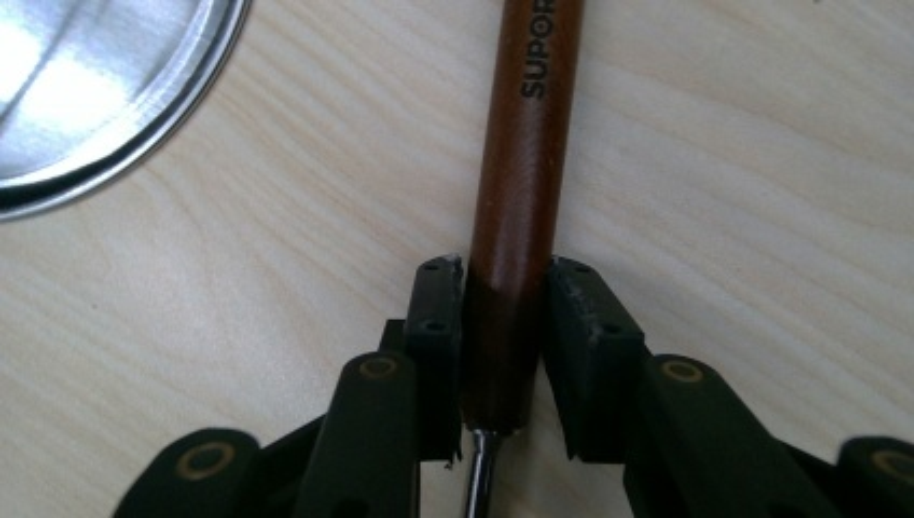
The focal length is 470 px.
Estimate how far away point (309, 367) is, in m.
0.115
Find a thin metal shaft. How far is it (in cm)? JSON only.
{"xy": [481, 475], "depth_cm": 8.6}
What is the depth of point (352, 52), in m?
0.116
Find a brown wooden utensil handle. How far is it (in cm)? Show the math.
Position in the image: (529, 162)
Edges: (477, 208), (554, 218)
Span in the image = √((554 − 477)² + (218 − 208)²) = 78 px
True span ≈ 1.4 cm
Depth = focal length × true span / span in the image = 470 × 1.4 / 78 = 8.4 cm
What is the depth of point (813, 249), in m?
0.110
